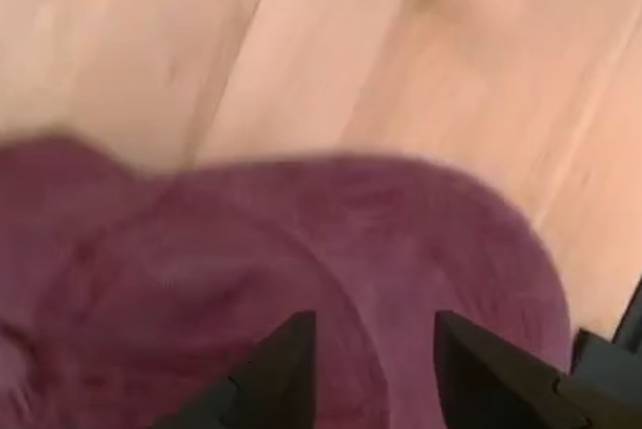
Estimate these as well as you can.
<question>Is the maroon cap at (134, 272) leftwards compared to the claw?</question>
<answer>yes</answer>
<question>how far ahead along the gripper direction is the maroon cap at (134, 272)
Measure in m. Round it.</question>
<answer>0.07 m.</answer>
